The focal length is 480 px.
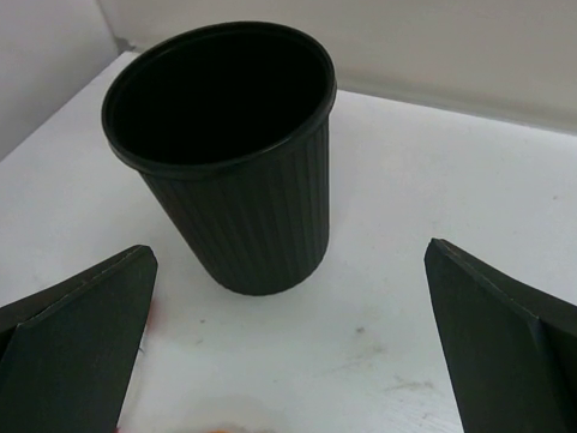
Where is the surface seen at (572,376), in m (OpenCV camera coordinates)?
(0.041, 0.023, 0.068)

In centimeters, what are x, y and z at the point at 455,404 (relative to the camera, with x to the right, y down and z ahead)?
(17.9, 20.2, 51.0)

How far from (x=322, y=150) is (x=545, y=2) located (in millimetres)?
414

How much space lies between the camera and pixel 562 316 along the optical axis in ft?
0.277

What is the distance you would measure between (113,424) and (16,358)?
0.164 feet

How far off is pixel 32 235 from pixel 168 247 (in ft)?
0.758

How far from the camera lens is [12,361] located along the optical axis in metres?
0.081

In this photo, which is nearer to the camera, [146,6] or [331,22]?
[331,22]

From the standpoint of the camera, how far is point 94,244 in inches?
28.35

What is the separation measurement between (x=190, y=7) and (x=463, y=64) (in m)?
0.542

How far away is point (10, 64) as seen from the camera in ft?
2.985

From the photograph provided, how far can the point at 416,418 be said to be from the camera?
0.508m

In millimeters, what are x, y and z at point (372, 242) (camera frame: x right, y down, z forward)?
(116, 36, 652)

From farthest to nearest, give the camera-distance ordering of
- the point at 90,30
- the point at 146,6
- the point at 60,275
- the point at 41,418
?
the point at 90,30
the point at 146,6
the point at 60,275
the point at 41,418

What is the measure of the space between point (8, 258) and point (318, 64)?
21.92 inches

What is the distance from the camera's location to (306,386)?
545 mm

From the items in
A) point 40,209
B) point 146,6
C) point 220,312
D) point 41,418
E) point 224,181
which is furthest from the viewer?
point 146,6

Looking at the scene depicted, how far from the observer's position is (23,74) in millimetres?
943

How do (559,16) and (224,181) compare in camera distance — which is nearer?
(224,181)

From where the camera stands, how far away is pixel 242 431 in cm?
52.6

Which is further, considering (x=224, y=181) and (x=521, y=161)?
(x=521, y=161)

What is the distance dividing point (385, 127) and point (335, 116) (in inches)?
3.65

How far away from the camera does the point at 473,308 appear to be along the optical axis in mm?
107
